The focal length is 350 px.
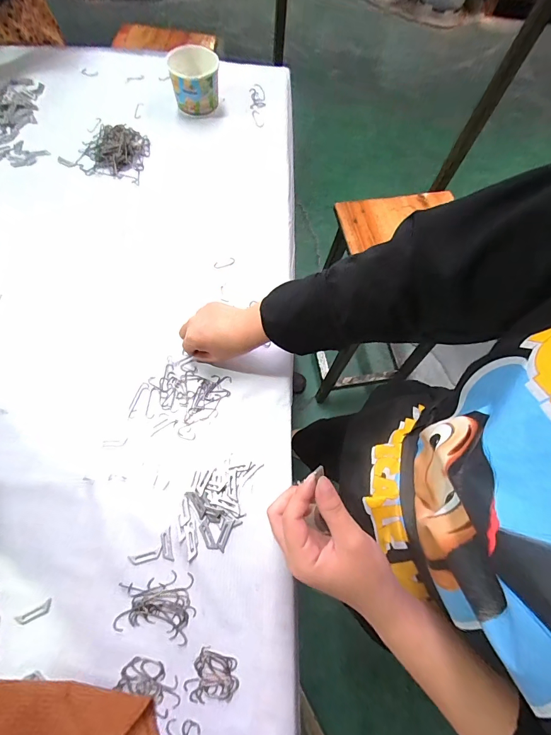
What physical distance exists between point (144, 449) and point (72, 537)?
0.118 metres

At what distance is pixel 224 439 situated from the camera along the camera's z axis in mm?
445

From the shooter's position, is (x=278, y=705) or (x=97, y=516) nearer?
(x=278, y=705)

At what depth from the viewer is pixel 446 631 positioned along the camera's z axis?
0.833ft

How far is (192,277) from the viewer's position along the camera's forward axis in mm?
610

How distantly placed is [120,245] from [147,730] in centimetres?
62.1

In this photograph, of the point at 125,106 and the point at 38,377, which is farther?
the point at 125,106

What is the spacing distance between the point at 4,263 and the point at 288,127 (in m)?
0.559

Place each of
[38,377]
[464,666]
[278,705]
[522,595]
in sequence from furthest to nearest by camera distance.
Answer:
[38,377] → [278,705] → [464,666] → [522,595]

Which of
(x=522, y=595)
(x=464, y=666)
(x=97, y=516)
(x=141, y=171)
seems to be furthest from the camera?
(x=141, y=171)

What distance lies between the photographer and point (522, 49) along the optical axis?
74.1cm

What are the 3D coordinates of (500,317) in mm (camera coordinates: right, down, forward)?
(183, -41, 287)

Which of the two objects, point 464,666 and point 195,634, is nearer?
point 464,666

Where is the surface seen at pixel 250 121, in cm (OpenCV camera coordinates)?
(-4.9, -48.0, 69.0)

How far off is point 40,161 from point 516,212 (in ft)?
2.424

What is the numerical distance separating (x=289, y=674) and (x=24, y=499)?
34.7 centimetres

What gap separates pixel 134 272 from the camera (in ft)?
1.877

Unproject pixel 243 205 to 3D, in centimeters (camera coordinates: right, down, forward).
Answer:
(-6.1, -30.5, 66.6)

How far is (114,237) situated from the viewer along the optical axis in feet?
1.935

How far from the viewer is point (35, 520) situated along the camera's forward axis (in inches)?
15.82

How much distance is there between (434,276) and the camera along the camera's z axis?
11.67 inches

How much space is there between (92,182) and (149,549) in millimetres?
587

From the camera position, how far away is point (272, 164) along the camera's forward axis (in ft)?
2.212
